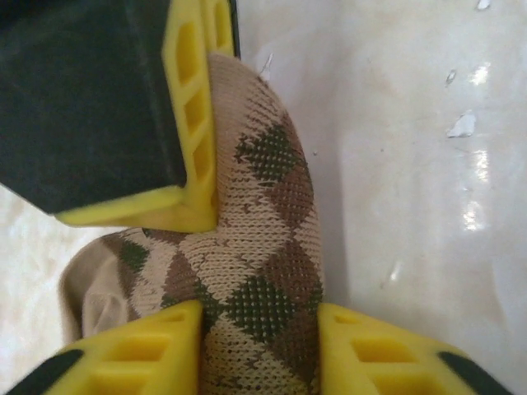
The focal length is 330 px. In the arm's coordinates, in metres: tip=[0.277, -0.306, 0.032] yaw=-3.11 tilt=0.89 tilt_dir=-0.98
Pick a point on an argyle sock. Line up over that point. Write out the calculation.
Argyle sock: at (263, 247)
Where the gripper would land: (260, 318)
Gap right in the image ~ 0.010 m
Gap up in the image ~ 0.019 m
Image right, in the arm's axes = (cos(yaw), sin(yaw)) = (cos(-3.11), sin(-3.11)) = (-1.000, -0.032)
Image up, in the arm's axes = (-sin(yaw), cos(yaw)) = (0.032, -1.000)
Move = gap right * image right + gap up * image up = 0.010 * (-1.000, -0.032) + 0.019 * (0.032, -1.000) = (-0.009, -0.019) m
Goal = tip + move = (0.277, -0.306) + (-0.009, -0.019) = (0.268, -0.325) m
Distance to move = sqrt((-0.009)**2 + (-0.019)**2) = 0.021 m
Lined up before moving (within 0.02 m)? 0.021 >= 0.02, so no
